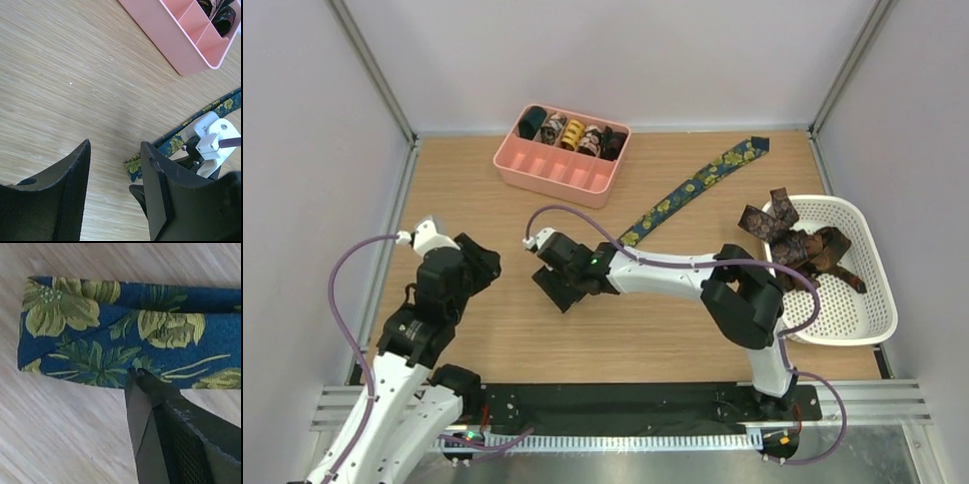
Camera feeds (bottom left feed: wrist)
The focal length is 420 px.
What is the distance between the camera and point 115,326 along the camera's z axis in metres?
0.168

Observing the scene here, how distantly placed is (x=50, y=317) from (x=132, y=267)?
4.0 cm

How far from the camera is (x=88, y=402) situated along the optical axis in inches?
7.55

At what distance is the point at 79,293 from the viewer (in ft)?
0.553

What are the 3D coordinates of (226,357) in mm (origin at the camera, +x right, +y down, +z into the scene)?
(42, -3, 180)

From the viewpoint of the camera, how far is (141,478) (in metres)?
0.137

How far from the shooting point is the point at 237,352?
179 mm

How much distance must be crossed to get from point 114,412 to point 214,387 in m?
0.044

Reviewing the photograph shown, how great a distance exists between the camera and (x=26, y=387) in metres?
0.185

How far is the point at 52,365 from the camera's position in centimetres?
17.2

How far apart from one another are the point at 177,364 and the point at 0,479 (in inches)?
3.96

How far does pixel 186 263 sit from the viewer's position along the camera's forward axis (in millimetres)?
174

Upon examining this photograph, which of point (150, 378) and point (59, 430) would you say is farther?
point (59, 430)

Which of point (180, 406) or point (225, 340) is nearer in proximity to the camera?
point (180, 406)

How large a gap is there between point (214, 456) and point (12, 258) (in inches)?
4.61

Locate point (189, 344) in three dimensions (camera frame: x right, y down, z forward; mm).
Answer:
(27, -8, 175)

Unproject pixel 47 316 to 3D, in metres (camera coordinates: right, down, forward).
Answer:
(-0.028, -0.018, 0.162)

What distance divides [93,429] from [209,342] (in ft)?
0.213

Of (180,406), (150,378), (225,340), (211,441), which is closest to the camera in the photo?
(211,441)

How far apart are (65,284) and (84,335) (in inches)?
0.86

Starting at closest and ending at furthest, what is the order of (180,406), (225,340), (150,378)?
(180,406), (150,378), (225,340)

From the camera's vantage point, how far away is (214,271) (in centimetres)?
17.7
